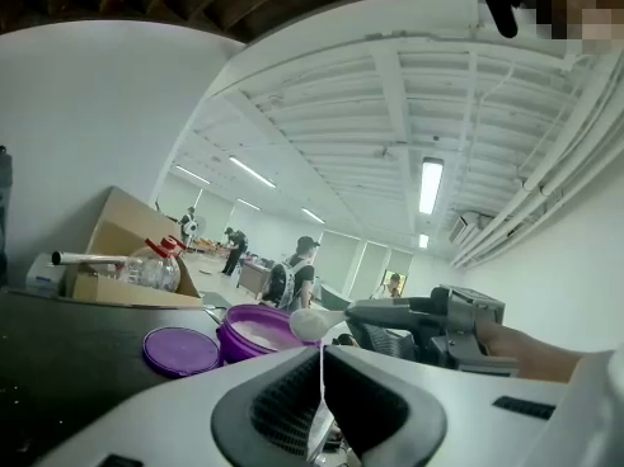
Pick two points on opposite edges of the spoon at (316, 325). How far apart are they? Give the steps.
Physical span ≈ 5.0 cm
Endpoints: (290, 325), (334, 325)
Apparent span = 334 - 290 = 44 px
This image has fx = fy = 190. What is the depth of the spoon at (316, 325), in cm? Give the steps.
Depth = focal length * physical span / apparent span = 190 * 5.0 / 44 = 21.6 cm
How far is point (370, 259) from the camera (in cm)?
450.8
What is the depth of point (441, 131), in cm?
143.1
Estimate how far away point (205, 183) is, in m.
4.338
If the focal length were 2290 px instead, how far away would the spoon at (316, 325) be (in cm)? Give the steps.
Depth = focal length * physical span / apparent span = 2290 * 5.0 / 44 = 260.2 cm
